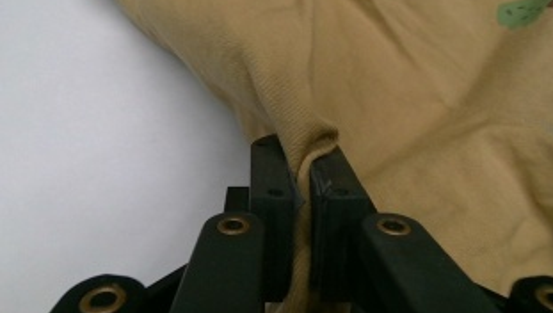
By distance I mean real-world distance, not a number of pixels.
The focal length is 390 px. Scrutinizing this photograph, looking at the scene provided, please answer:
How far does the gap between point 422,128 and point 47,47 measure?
6.18 inches

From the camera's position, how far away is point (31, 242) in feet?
0.39

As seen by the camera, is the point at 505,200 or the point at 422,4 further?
the point at 422,4

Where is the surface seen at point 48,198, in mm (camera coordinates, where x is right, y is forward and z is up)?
(-77, 127, -14)

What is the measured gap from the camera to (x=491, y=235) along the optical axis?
0.12m

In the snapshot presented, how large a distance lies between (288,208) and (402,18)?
133 millimetres

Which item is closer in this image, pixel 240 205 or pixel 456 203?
pixel 240 205

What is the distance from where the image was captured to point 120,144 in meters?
0.14

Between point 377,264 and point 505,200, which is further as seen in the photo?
point 505,200

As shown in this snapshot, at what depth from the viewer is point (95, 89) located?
0.493 ft

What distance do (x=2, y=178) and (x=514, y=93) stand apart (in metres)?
0.19

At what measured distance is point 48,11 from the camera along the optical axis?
6.72 inches

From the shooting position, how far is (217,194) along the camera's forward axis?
0.13 metres

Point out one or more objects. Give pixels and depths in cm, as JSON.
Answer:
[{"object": "tan fabric", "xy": [420, 109], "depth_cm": 15.3}]

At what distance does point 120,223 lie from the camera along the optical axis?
12.4 cm

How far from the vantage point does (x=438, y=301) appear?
0.184 ft

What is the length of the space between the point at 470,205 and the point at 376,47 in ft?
0.26

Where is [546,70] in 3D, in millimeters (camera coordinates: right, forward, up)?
(112, 163, 36)
